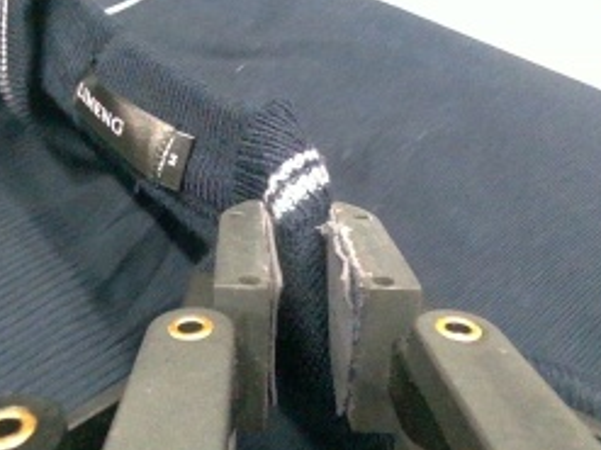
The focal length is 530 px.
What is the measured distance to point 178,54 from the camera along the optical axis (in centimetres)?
30.1

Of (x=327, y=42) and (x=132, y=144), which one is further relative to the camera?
(x=327, y=42)

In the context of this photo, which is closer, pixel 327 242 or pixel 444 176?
pixel 327 242

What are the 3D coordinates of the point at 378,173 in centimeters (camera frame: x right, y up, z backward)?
(3.3, 2.2, -23.6)

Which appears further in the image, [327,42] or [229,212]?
[327,42]

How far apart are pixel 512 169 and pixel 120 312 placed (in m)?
0.18

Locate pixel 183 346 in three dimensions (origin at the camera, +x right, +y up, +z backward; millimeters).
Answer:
(-15, -15, -66)

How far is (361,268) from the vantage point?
8.4cm

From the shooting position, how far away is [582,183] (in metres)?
0.24

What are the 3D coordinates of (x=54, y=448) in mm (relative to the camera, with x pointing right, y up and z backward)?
(-25, -23, -51)

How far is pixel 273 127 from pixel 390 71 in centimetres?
19.5

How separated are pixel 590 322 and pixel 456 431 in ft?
0.50

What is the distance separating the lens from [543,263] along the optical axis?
20.6cm

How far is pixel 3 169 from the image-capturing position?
215mm

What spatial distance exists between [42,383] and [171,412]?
0.11m

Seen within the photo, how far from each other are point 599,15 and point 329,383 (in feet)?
1.29

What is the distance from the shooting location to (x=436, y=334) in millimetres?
71

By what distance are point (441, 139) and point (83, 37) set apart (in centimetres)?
16.5

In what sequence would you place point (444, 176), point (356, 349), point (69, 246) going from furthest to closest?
point (444, 176)
point (69, 246)
point (356, 349)

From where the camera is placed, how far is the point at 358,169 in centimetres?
23.8

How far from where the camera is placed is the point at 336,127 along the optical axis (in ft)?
0.85

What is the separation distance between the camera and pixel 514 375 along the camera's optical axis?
0.06 metres

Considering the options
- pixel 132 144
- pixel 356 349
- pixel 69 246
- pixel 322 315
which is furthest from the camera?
pixel 69 246
